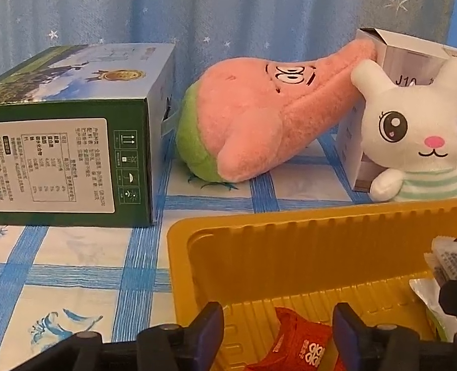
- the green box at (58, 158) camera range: 0.307 metres
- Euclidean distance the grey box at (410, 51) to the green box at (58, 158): 0.355 metres
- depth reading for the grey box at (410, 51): 0.339 metres
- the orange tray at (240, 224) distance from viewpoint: 0.247 metres
